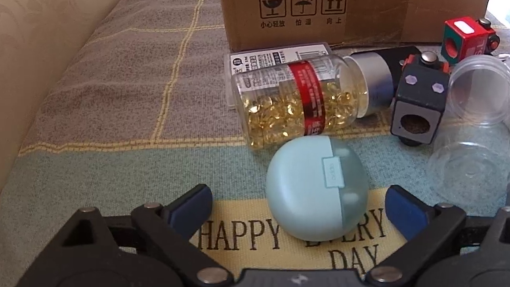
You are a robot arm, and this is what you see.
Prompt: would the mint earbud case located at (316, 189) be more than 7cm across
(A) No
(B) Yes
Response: A

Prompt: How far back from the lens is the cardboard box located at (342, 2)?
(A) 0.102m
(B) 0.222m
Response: B

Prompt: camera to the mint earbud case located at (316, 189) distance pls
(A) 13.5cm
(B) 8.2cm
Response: A

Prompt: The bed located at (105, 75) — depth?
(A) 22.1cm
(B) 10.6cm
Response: A

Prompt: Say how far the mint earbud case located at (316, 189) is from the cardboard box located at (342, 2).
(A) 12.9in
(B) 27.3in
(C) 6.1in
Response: C

